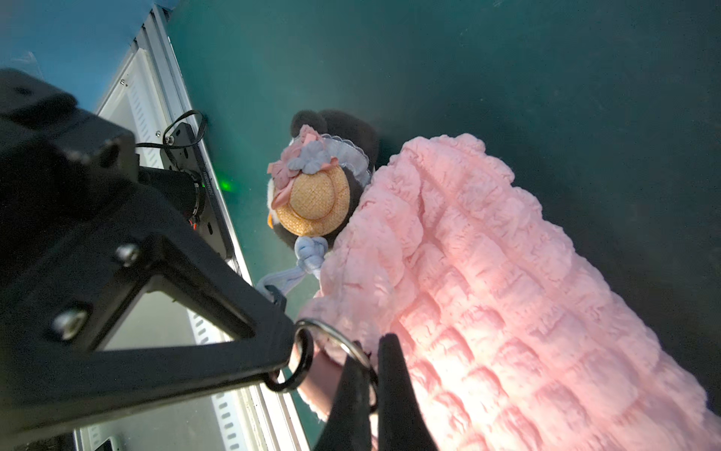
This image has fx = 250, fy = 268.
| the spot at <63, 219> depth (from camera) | 3 in. |
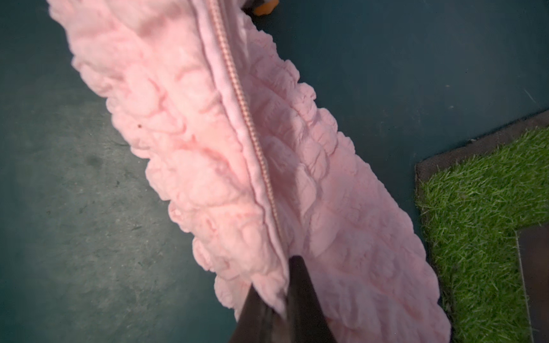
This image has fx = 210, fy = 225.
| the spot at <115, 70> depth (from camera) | 3 in. |
